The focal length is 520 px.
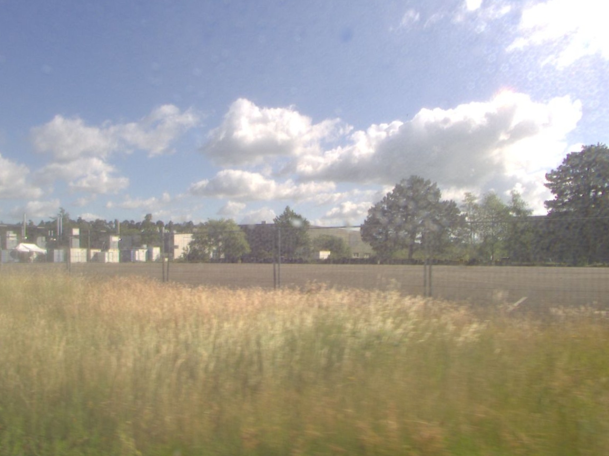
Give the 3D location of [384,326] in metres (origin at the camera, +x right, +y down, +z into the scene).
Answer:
(0.89, 1.07, 5.86)

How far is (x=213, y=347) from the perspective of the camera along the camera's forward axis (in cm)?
513

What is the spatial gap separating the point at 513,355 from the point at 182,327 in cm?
397

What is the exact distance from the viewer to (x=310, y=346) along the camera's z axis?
18.1 feet

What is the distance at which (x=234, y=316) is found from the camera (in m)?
7.14

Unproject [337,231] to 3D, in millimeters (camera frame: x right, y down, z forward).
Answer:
(700, 75, 11398)

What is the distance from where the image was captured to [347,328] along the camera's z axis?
19.5 ft

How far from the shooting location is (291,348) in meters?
5.32

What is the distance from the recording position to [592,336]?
612cm

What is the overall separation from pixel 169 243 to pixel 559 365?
1054 centimetres

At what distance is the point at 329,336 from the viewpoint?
17.5 ft

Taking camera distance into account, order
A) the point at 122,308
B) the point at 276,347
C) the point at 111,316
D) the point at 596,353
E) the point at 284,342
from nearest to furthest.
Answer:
the point at 276,347 < the point at 284,342 < the point at 596,353 < the point at 111,316 < the point at 122,308

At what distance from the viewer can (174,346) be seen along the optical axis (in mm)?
6153

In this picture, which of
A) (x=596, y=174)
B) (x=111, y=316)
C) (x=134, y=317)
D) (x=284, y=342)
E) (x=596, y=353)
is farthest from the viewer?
(x=596, y=174)

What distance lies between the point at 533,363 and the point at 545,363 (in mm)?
242

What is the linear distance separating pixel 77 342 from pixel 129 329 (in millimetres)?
711

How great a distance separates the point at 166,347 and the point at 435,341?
3.36 metres

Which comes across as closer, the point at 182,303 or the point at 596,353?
the point at 596,353

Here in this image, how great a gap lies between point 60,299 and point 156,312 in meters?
1.70

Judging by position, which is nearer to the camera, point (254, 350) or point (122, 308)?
point (254, 350)

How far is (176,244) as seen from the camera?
1368 centimetres

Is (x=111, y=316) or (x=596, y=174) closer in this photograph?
(x=111, y=316)

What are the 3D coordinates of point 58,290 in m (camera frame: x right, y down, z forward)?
(-5.03, 1.22, 10.08)
